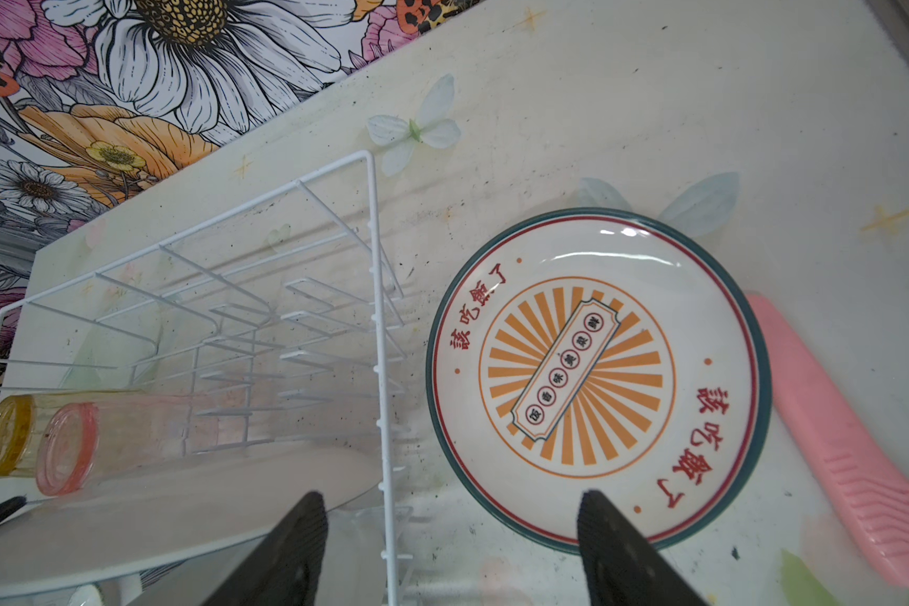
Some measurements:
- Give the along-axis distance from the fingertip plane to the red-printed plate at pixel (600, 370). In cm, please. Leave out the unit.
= 12.2
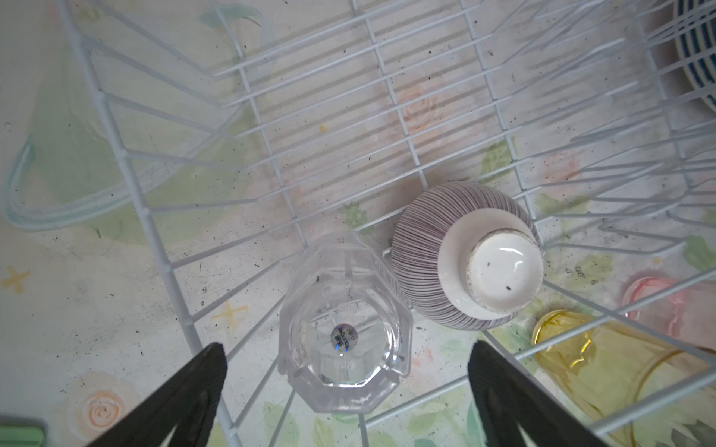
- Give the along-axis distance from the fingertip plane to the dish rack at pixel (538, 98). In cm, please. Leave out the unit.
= 19.7
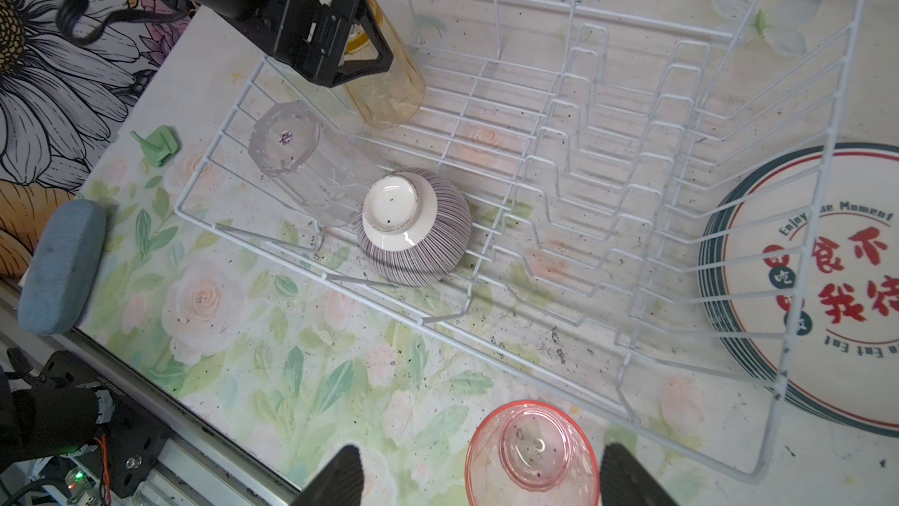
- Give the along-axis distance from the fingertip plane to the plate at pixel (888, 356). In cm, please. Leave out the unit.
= 12.6
